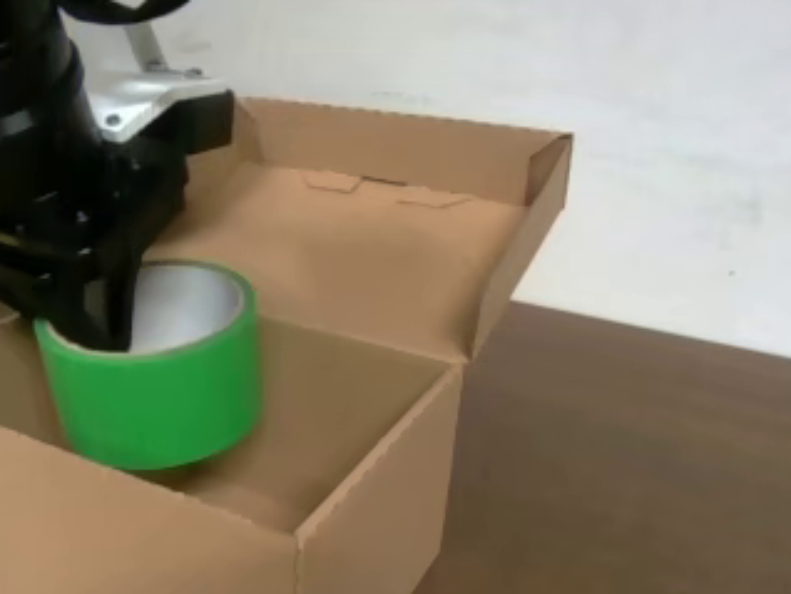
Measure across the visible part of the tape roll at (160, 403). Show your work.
Physical size ≈ 8.4 cm
Edge pixels: (52, 394), (256, 340)
Size in pixels = √((256 - 52)² + (394 - 340)²) = 211 px
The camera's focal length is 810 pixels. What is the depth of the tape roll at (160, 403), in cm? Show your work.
Depth = focal length × physical size / size in pixels = 810 × 8.4 / 211 = 32.2 cm
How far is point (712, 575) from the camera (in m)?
0.364
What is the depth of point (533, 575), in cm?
36.4
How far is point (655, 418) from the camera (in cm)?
48.1
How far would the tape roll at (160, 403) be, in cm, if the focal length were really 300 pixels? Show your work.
Depth = focal length × physical size / size in pixels = 300 × 8.4 / 211 = 11.9 cm
